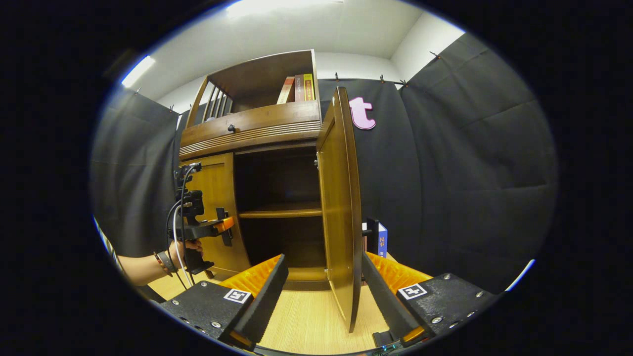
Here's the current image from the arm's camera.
### Distance of the small knob at (231, 127) from camera < 20 cm? Answer yes or no.
no

### Compute the depth of the point at (409, 201) in camera coordinates. Round it.
About 94 cm from the camera.

### Find the distance between the point at (450, 144) and the camera. Round it.
Roughly 71 cm.

### What's the 3D distance the point at (450, 144) to the small knob at (231, 127)? Round it.
Straight line: 116 cm.

### Need depth of the point at (446, 170) from the camera. Round it.
About 76 cm from the camera.

### Is the point at (395, 88) more in the foreground than the point at (346, 113)? Answer yes or no.
no

### What is the distance between the camera and the point at (406, 177)? Round it.
Around 95 cm.

### what depth is the point at (327, 62) at
Round it.
107 cm from the camera.

